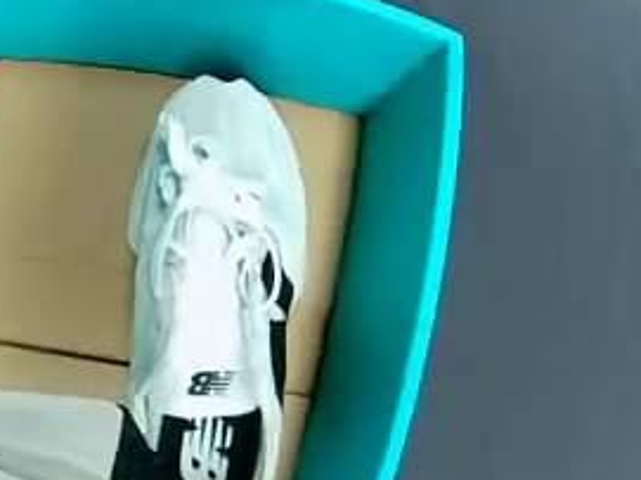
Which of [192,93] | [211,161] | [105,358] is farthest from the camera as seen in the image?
[105,358]

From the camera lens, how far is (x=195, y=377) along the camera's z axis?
0.22 m

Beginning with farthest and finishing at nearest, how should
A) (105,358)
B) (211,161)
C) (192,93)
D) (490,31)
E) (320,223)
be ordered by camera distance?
(490,31) → (320,223) → (105,358) → (192,93) → (211,161)

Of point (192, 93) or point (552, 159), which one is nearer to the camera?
point (192, 93)

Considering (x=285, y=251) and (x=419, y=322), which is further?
(x=285, y=251)

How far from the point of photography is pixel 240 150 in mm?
274

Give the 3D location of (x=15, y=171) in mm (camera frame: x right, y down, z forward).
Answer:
(-202, -58, 297)

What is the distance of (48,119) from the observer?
0.31 m

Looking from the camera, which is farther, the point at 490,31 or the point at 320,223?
the point at 490,31

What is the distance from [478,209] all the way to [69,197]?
0.31m

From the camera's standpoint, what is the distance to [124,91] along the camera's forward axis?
323 mm

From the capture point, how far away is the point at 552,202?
421mm

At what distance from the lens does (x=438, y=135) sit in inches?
9.39

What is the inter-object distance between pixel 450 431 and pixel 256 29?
0.32 m

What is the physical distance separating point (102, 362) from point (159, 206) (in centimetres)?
12.8

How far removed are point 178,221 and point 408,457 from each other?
0.848 feet

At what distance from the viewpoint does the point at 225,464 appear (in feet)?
0.89

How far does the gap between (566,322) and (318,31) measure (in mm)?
324

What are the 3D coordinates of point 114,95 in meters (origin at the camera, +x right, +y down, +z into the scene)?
(-0.135, -0.107, 0.321)

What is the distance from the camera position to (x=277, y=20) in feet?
0.83

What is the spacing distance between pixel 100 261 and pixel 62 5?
0.17m

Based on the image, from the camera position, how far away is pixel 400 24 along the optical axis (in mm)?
238

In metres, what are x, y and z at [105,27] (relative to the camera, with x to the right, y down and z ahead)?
(-0.118, -0.137, 0.267)
